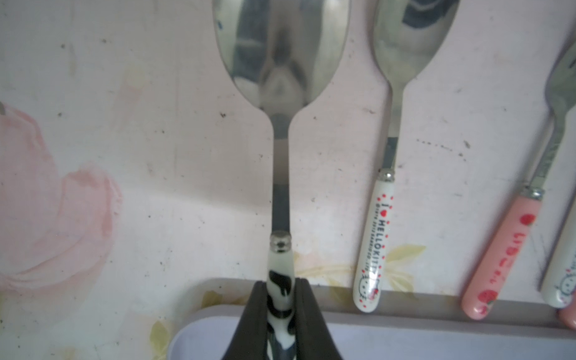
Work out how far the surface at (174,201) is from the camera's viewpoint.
118 millimeters

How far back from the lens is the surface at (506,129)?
121 millimeters

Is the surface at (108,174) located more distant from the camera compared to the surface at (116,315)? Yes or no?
No

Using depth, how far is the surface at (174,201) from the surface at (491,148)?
184 millimeters

